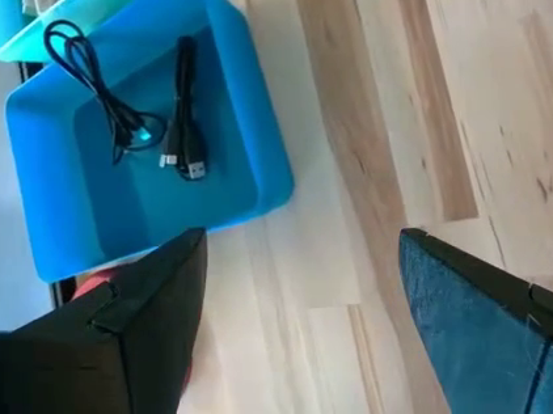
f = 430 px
Question: How far must the arm move sideways so the gripper is aligned with the teal bin seen at [98, 3] (meters)? A rough figure will do.
Answer: 0.16m left

Question: How far is the blue bin seen at [104, 210] displaced sideways from the gripper fingers (meters)? A rough figure will do.
Answer: 0.18m left

Question: The teal bin seen at [98, 3]: still ahead of the fingertips after they advance 0.7m in the direction they face? True or false?
Answer: false

Question: Let me know the depth of the blue bin seen at [104, 210]. I need it in meters. A rough figure will do.
Answer: roughly 0.44m

Question: wrist camera vertical offset from the gripper's centerline to the teal bin seen at [98, 3]
I need it in meters. A rough figure will do.
Answer: 0.08m up

